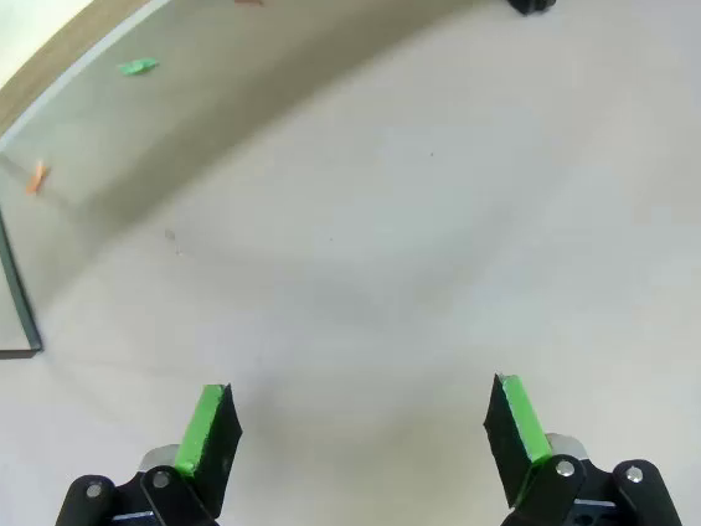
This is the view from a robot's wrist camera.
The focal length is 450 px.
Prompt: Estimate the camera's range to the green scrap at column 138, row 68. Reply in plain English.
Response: I'd estimate 10.7 inches.

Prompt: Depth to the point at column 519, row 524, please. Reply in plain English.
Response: The depth is 2.9 inches.

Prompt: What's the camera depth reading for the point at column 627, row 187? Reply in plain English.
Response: 8.8 inches, roughly.

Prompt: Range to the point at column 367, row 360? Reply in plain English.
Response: Roughly 9.2 inches.

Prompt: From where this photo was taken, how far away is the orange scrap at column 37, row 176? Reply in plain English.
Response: About 10.8 inches.

